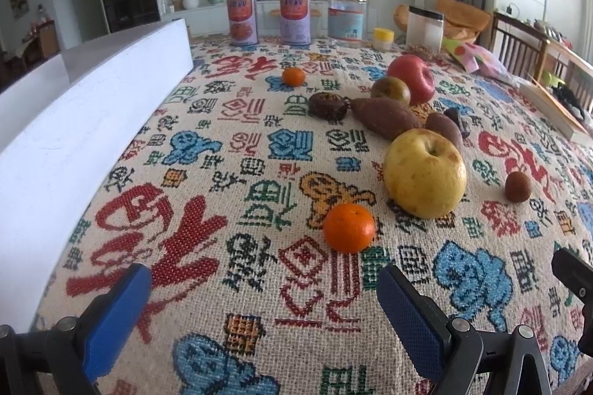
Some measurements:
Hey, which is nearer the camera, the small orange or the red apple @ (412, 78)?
small orange
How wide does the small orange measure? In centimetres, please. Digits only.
3.3
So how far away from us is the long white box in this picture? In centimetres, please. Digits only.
15.6
